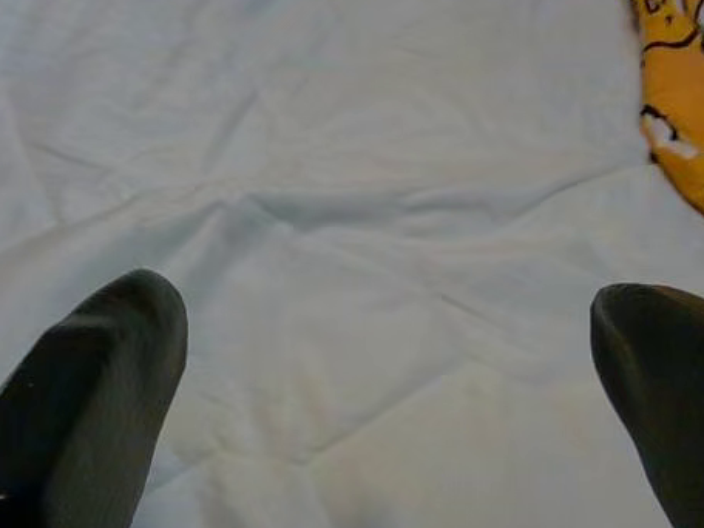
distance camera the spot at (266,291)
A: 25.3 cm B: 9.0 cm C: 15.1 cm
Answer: A: 25.3 cm
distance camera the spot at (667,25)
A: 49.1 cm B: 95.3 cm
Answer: A: 49.1 cm
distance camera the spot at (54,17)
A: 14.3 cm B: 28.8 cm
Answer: B: 28.8 cm
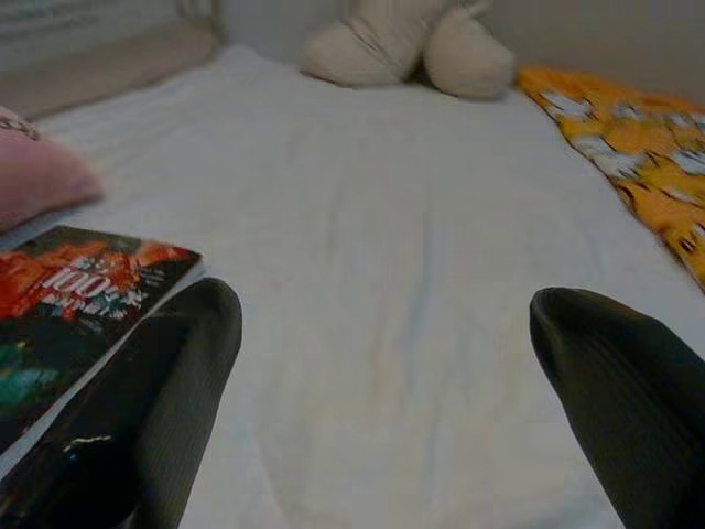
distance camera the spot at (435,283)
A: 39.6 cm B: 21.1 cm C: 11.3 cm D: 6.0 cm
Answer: A: 39.6 cm
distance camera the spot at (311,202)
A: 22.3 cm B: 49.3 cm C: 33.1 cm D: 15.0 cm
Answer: B: 49.3 cm
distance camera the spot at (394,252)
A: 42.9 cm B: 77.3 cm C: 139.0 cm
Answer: A: 42.9 cm
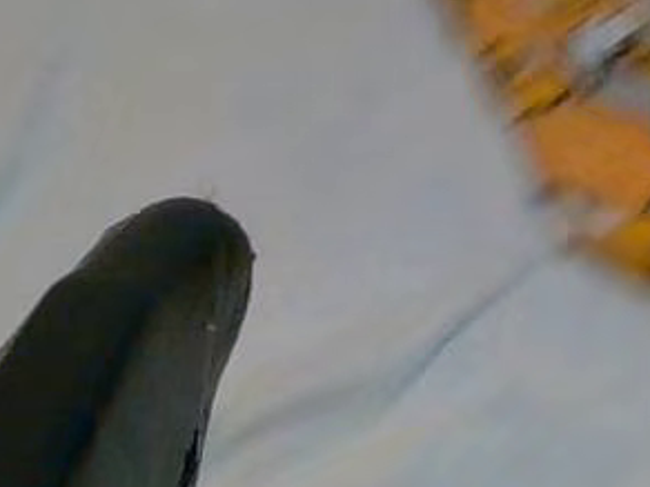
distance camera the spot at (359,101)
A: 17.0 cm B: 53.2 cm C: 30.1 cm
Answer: B: 53.2 cm
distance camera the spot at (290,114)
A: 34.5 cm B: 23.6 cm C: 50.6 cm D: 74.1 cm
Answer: C: 50.6 cm
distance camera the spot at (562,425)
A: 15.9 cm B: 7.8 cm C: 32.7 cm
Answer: C: 32.7 cm
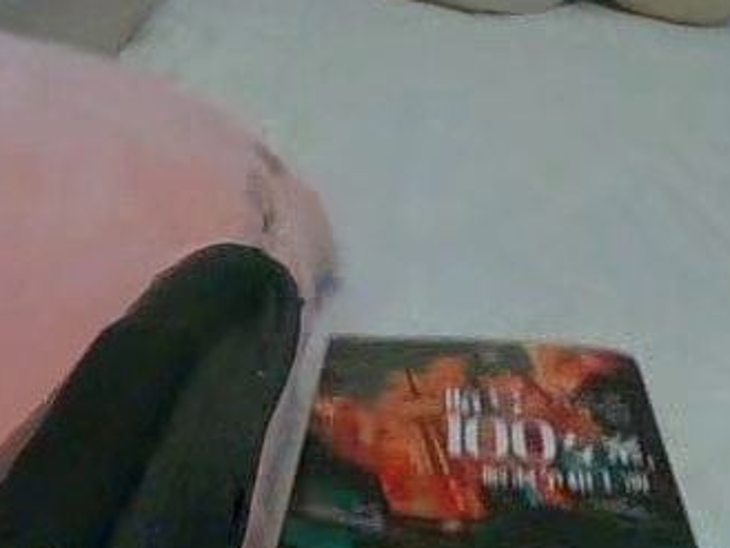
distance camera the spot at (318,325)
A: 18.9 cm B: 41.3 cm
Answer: B: 41.3 cm
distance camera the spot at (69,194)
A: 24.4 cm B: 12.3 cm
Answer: A: 24.4 cm
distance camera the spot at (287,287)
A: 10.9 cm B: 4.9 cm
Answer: A: 10.9 cm
